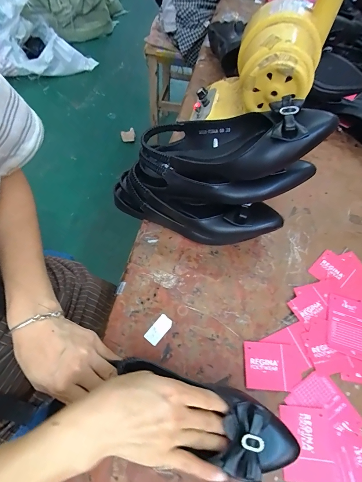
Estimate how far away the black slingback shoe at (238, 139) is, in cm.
34.8
